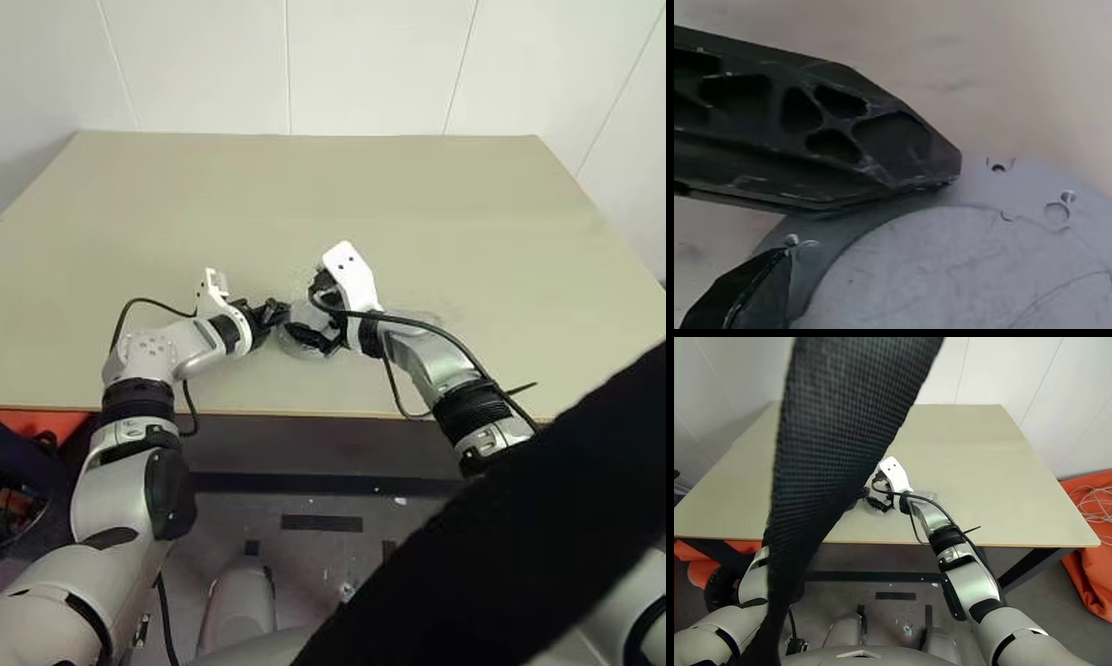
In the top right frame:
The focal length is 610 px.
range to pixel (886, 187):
10.6 centimeters
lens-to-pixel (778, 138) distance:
9.8 centimeters
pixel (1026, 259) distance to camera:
10.2 centimeters
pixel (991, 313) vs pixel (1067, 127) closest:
pixel (991, 313)
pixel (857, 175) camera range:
10.4 centimeters
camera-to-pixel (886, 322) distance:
9.6 centimeters
